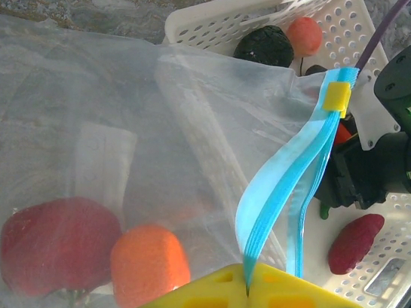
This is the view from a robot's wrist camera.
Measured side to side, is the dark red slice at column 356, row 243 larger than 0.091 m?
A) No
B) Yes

A

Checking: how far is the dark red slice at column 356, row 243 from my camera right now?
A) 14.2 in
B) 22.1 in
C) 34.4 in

A

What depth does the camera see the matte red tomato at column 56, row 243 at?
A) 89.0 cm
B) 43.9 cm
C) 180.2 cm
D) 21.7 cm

D

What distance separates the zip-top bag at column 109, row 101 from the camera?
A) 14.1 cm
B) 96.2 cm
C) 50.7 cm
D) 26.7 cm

D

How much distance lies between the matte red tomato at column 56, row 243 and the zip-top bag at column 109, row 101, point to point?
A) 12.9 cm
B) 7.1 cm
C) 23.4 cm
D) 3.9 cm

A

